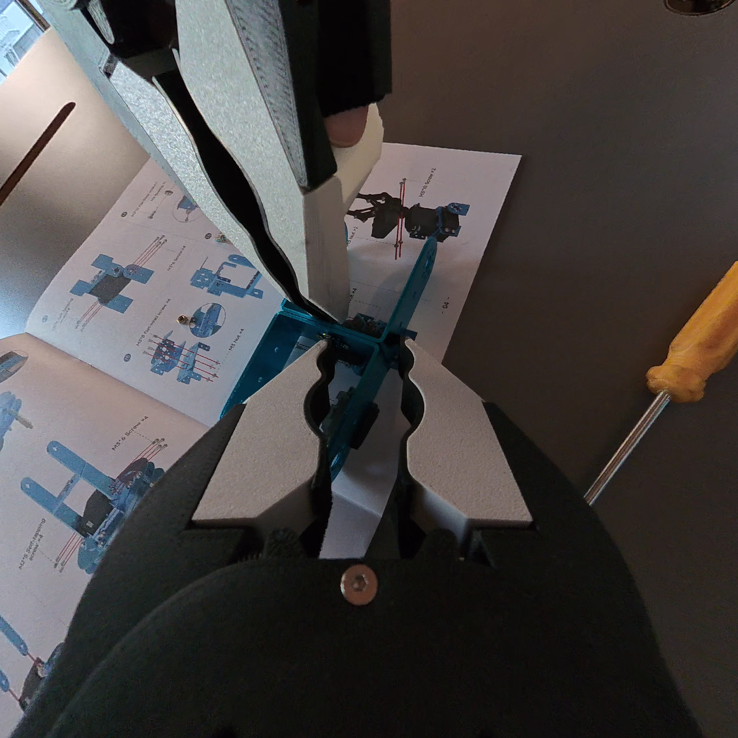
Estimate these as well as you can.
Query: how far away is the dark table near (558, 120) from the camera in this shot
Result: 18.2 cm
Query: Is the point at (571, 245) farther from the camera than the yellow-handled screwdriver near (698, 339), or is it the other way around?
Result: The point at (571, 245)
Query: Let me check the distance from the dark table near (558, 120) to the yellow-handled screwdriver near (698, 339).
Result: 15.0 cm
